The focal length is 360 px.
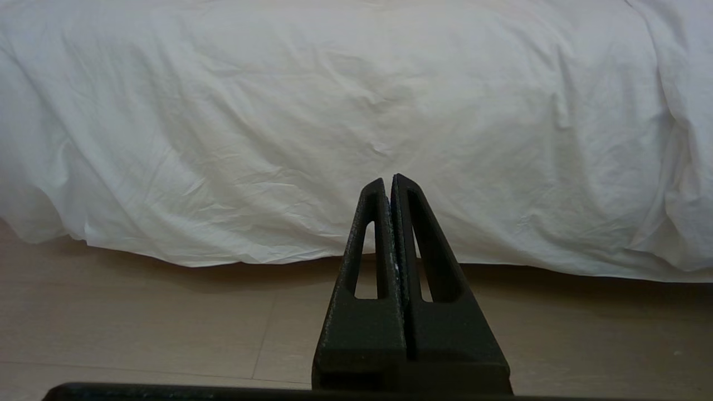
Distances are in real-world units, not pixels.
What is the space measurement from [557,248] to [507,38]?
0.362 meters

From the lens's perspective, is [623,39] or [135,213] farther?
[135,213]

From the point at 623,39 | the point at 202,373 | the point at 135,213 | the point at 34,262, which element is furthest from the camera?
the point at 34,262

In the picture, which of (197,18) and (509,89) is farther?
(197,18)

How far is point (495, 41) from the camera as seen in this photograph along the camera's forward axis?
1.814 feet

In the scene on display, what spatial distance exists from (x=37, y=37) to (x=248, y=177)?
407 millimetres

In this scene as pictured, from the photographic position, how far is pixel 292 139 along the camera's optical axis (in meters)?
0.584

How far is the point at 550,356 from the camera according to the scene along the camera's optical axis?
2.448 feet

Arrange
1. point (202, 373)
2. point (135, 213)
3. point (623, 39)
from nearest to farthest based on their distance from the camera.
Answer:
point (623, 39) < point (135, 213) < point (202, 373)

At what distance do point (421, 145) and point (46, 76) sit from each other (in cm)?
61.9

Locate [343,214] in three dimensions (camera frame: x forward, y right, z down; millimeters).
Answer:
(640, -25, 18)

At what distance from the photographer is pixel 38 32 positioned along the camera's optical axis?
1.949ft

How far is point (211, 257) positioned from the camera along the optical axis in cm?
68.7

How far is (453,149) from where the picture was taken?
1.871 feet

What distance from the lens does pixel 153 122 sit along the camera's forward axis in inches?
23.41

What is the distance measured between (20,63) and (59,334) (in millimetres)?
561

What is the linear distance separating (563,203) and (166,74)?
2.201ft

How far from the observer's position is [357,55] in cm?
55.9

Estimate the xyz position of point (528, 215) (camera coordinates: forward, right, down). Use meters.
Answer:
(0.615, 0.288, 0.019)

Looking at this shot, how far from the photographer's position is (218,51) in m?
0.571

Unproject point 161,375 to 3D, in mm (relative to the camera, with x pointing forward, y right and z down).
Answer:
(717, -389, 340)

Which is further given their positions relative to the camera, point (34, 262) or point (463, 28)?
point (34, 262)

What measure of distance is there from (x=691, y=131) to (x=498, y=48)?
0.279 m
